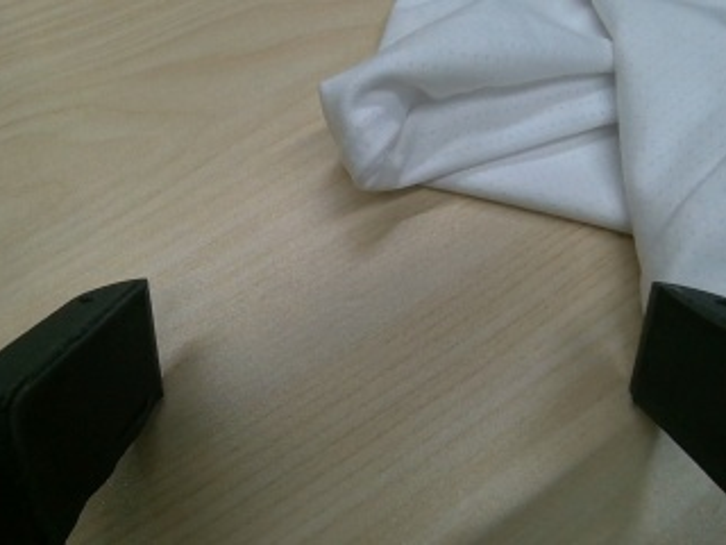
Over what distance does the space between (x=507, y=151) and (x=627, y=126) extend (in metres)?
0.03

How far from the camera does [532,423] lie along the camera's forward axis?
99 mm

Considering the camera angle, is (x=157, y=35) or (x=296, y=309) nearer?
(x=296, y=309)

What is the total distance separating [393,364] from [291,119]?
6.9 centimetres

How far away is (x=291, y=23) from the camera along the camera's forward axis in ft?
0.47

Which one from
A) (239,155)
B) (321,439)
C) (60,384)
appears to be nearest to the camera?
(60,384)

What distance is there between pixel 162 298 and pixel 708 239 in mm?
114

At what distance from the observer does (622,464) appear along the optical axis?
0.316 feet

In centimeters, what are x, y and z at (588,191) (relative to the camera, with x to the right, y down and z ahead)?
(4.9, -1.7, 10.7)

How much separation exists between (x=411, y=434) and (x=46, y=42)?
0.15 m

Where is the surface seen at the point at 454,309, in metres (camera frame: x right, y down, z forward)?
(0.020, 0.008, 0.108)

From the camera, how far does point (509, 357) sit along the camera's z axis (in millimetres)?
104

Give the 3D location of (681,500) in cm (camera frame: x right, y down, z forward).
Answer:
(6.0, 4.3, 9.4)

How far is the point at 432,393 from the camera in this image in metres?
0.10

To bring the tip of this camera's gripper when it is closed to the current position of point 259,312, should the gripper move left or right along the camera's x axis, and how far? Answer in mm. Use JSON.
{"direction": "left", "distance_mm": 30}

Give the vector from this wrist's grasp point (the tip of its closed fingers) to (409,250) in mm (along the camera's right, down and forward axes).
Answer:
(3, -11, 0)

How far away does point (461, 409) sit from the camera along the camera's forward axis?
0.10 metres

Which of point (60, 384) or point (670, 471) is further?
point (670, 471)

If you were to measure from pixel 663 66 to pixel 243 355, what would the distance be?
11.7cm

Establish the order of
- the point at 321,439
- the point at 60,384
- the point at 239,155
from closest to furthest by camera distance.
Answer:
1. the point at 60,384
2. the point at 321,439
3. the point at 239,155

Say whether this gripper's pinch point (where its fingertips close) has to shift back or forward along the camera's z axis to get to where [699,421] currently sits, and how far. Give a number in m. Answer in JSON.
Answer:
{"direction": "back", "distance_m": 0.039}

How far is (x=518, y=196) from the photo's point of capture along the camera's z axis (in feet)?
0.38

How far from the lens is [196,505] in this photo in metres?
0.09

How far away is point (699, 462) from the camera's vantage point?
0.07m

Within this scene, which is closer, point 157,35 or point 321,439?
point 321,439

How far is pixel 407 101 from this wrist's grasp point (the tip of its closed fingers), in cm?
4.6

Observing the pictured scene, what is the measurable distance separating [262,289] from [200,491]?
42 millimetres
